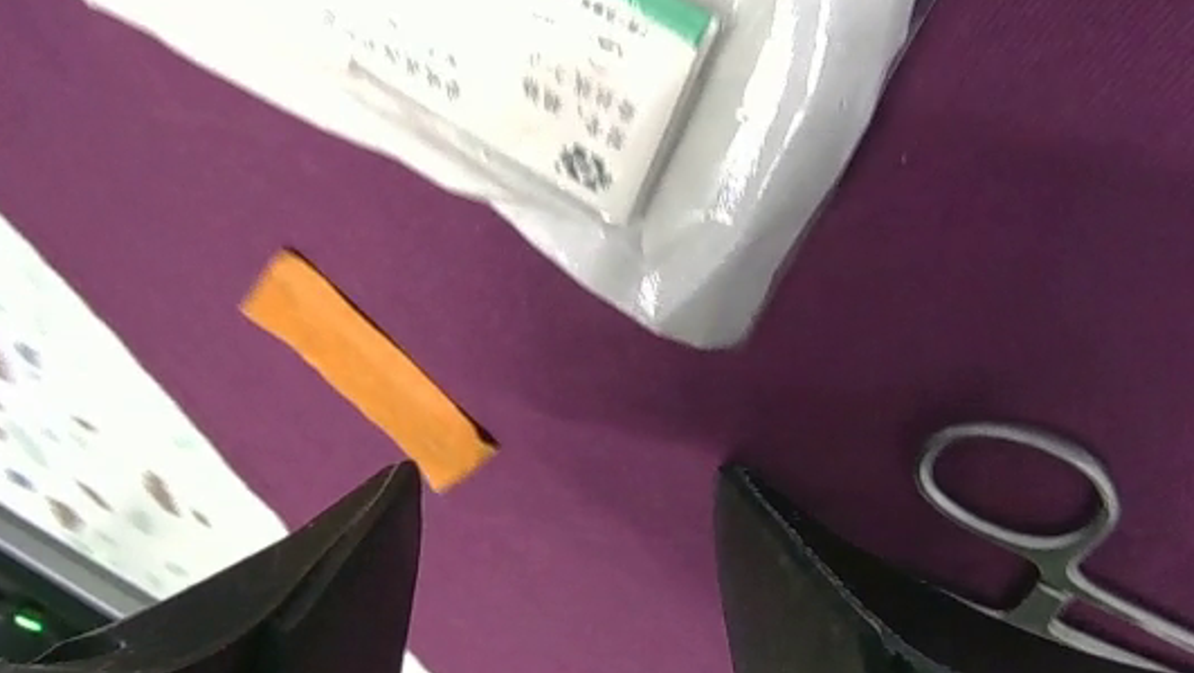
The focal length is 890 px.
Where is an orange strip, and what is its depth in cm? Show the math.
Location: (293, 300)
Edge pixels: (261, 275), (474, 469)
Span in the image = √((474 - 261)² + (469 - 275)²) = 288 px
Actual span ≈ 5.8 cm
Distance from the camera = focal length × actual span / span in the image = 890 × 5.8 / 288 = 17.9 cm
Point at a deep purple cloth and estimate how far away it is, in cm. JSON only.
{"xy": [1037, 253], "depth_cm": 10.1}
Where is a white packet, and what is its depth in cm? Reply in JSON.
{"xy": [632, 41], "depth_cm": 10.8}
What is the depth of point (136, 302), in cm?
20.9
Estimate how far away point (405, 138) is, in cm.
13.6
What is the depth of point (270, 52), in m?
0.140
